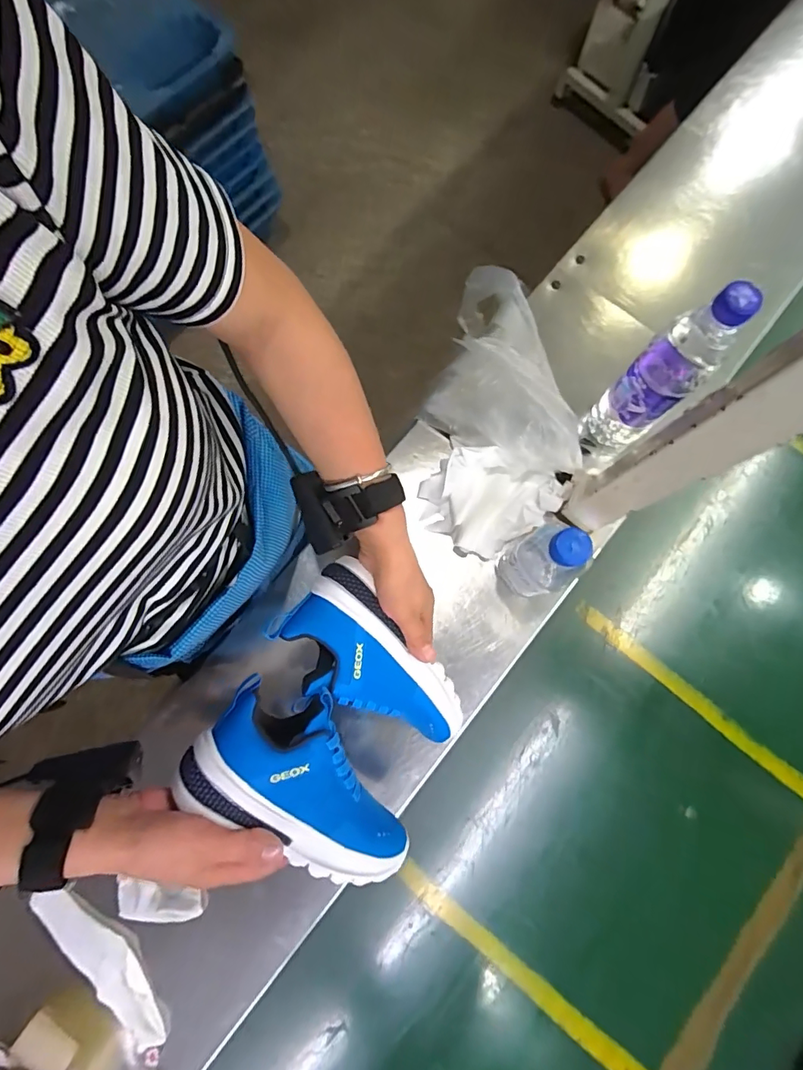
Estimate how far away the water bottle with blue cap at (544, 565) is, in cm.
45.7
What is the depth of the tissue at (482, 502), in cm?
53.9
